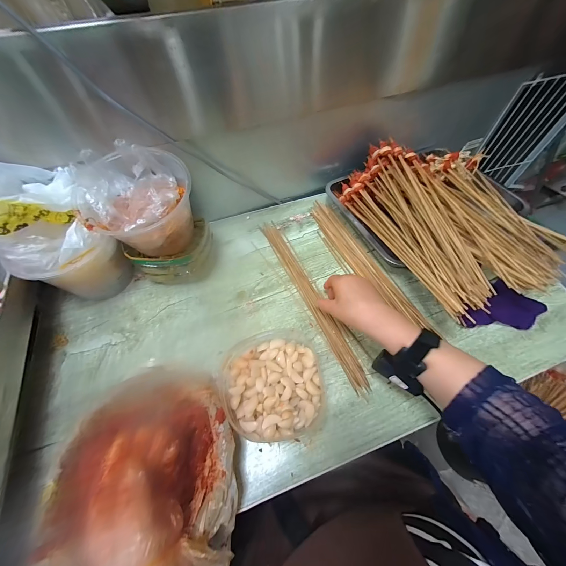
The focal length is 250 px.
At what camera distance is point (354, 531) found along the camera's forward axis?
0.752 feet

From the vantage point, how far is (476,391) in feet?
0.866

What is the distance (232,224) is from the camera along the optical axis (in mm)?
606

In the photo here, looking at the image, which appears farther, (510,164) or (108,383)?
(510,164)

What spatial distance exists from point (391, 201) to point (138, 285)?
568 mm

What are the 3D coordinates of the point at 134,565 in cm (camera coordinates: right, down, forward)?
(-12.6, 23.9, 20.8)

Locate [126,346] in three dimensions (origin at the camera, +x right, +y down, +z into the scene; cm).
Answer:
(-28.4, 11.5, 44.6)

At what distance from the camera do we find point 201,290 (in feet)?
1.670

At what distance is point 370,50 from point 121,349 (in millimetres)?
1855

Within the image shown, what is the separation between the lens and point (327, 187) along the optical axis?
0.605m

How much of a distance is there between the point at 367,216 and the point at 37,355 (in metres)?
0.691

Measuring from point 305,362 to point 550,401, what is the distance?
2.130 feet

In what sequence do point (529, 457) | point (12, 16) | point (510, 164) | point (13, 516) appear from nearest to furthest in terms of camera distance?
point (529, 457)
point (12, 16)
point (13, 516)
point (510, 164)

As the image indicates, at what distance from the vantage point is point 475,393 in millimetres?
263

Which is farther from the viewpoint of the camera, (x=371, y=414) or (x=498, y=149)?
(x=498, y=149)

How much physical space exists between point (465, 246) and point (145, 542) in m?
0.597

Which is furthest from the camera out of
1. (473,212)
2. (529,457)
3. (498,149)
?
(498,149)

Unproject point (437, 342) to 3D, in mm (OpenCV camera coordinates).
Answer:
(192, 73, 304)

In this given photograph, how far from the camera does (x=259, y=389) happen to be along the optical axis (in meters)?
0.369

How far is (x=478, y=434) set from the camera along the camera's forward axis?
269 mm

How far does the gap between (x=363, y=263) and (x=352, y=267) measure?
0.025 metres

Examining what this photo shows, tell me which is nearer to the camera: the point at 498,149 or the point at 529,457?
the point at 529,457

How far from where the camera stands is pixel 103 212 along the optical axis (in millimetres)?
350
